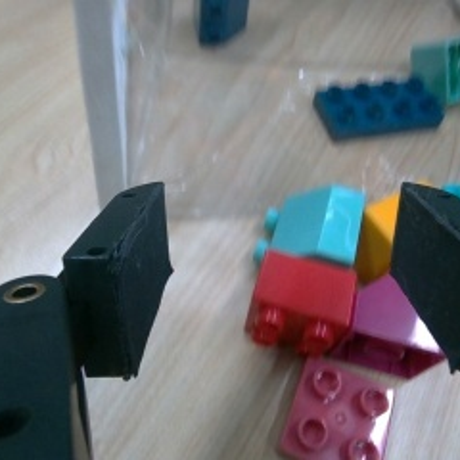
distance from camera to the small red plastic building brick at (336,426)? Roughly is fine. Tell me briefly.
Answer:
Somewhere near 0.13 m.
Estimate the physical length of the blue block at (390,106) from the picture. Roughly is fine. Tell me briefly.
Answer:
Around 0.07 m, longest side.
Distance from the blue block at (390,106) to the small red plastic building brick at (336,426)? Roughly is fine. Tell me briefly.
Answer:
About 0.16 m apart.
